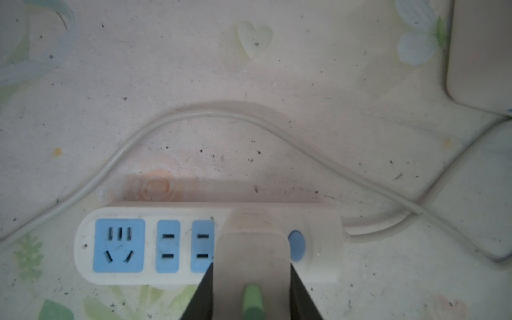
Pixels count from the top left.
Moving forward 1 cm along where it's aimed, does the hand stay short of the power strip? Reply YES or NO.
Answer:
YES
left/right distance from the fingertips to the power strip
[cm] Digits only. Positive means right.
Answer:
-8.0
